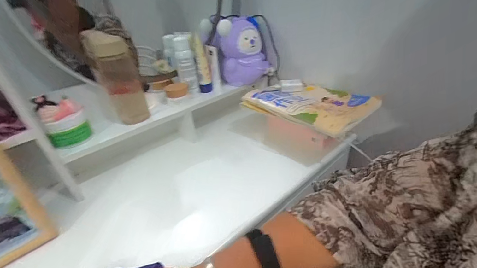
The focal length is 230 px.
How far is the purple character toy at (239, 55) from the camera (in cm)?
64.7
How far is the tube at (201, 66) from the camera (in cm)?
60.7
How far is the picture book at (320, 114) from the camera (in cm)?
54.2
